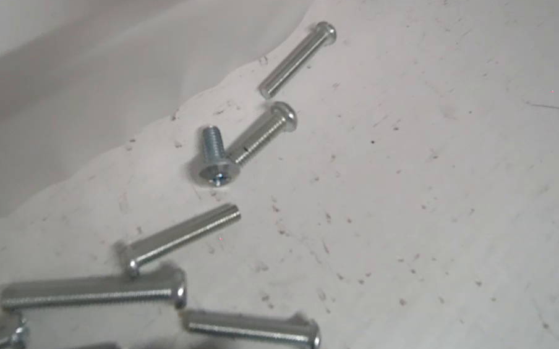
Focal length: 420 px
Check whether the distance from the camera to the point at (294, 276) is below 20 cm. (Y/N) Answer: Y.
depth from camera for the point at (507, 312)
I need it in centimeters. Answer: It's 13.3 cm away.
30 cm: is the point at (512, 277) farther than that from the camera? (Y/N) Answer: N.
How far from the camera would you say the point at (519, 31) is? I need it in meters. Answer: 0.171 m, roughly.
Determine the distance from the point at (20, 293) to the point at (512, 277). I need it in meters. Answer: Around 0.136 m.
